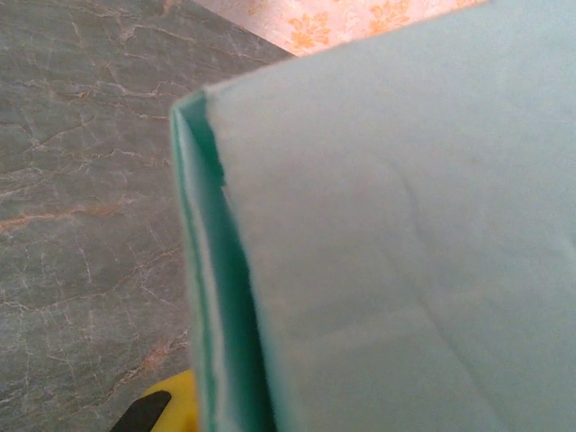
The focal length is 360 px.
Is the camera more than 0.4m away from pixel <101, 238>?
nope
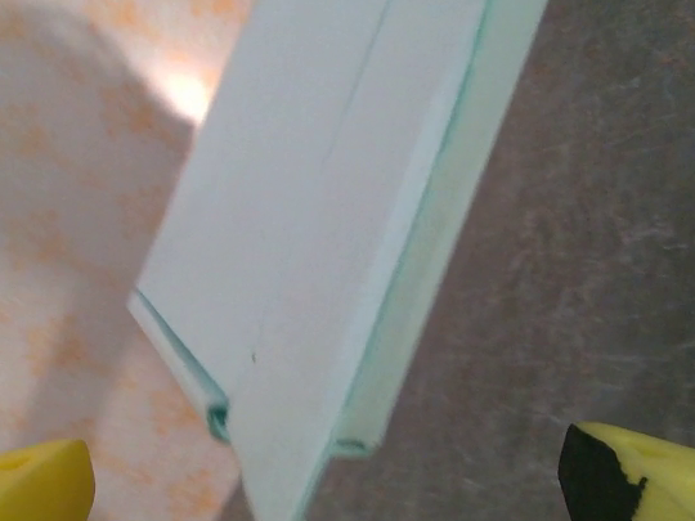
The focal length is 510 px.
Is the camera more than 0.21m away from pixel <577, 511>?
nope
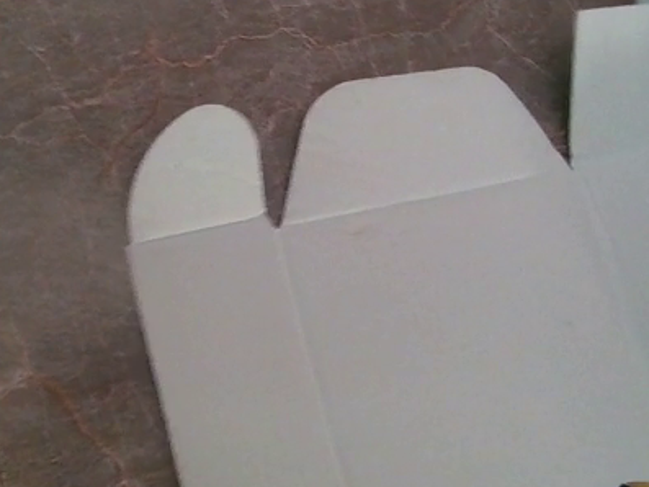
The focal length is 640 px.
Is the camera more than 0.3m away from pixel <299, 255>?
nope
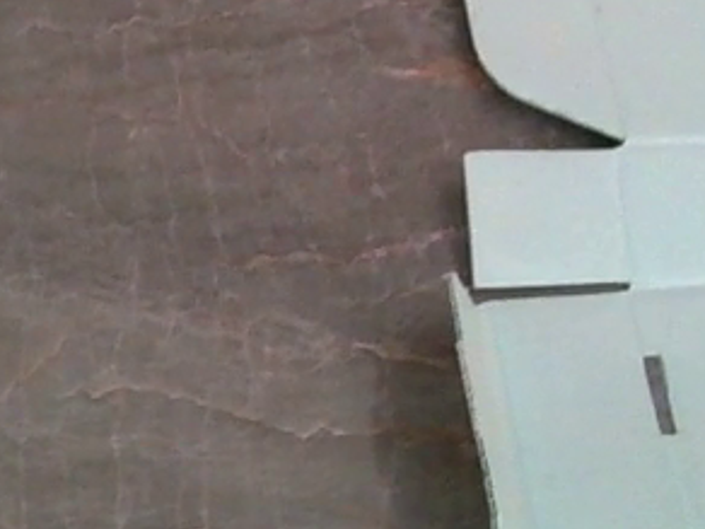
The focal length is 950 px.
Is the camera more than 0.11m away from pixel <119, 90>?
yep
